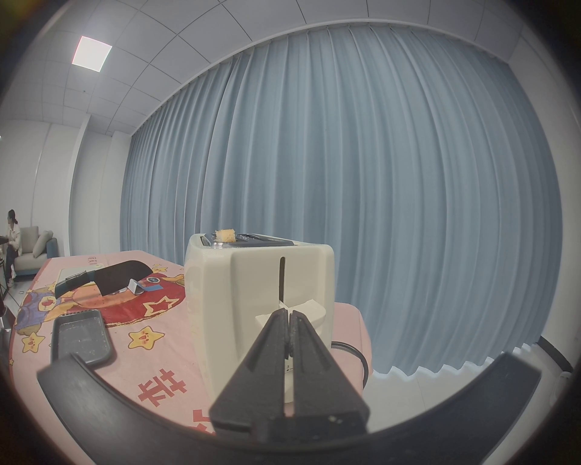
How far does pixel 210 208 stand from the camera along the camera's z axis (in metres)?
1.131

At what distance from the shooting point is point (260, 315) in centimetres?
10.0

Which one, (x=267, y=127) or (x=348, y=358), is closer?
(x=348, y=358)

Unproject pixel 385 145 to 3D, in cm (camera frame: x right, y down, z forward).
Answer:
(52.9, -48.6, 72.6)

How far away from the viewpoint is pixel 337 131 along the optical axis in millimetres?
811

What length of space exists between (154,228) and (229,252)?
217.0cm

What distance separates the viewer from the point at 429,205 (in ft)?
2.167

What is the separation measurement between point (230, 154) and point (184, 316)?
1.134 metres

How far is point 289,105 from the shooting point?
3.040 feet

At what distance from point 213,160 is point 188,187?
371 mm

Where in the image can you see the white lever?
(291, 311)

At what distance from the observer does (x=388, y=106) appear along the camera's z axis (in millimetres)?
691

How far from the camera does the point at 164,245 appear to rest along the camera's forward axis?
1.448 metres

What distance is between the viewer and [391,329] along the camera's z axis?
0.734 meters

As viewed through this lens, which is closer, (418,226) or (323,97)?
(418,226)

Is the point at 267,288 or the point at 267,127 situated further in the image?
the point at 267,127

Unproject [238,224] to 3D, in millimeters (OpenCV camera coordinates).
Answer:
(-368, -52, 1096)

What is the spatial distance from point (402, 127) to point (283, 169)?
767mm
